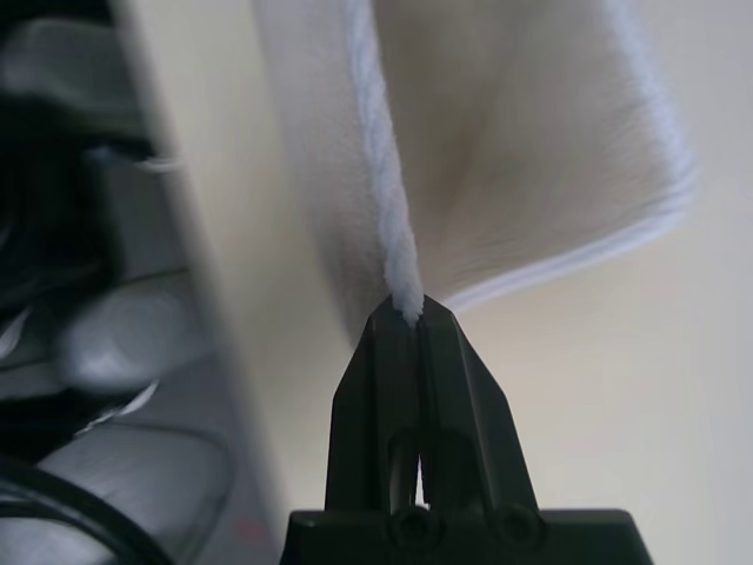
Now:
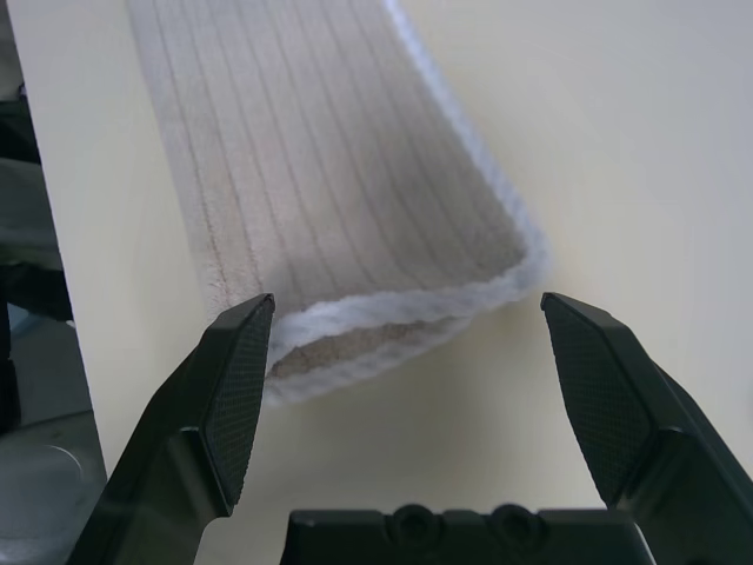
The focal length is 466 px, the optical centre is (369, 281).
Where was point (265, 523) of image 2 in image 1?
[325, 361]
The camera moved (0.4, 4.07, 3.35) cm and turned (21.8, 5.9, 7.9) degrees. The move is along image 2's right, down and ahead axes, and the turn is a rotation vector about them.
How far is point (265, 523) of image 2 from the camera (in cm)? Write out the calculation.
In image 1: (325, 361)
Lens distortion: small
With the camera's turn undone = (325, 361) rotated by (-21.8, -5.9, -7.9) degrees = (292, 580)
Disparity in y = 580 − 523 = 57 px
Pixels from centre = 580 − 281 = 299 px
Depth = (focal length × move down − pixels from centre × move ahead) / disparity = (466 × 4.07 − 299 × 3.35) / 57 = (1896.62 − 1001.65) / 57 = 894.97 / 57 = 15.7 cm
